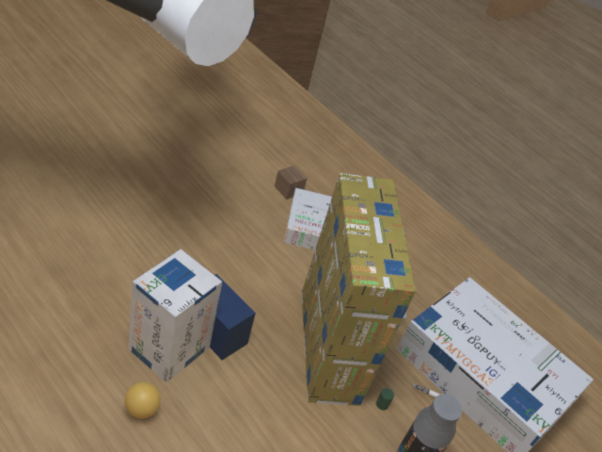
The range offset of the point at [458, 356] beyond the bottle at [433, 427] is 114 mm.
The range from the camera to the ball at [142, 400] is 769 mm.
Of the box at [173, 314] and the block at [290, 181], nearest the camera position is the box.
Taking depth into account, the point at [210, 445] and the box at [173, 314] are 154 mm apart.
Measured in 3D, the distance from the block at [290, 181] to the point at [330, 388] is 343 mm.
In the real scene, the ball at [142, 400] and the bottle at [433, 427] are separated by 300 mm, point to point.
